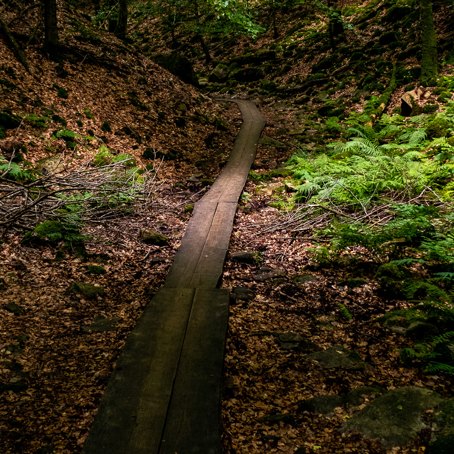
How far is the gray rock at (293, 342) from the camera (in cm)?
375.8
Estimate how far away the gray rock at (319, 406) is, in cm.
298.4
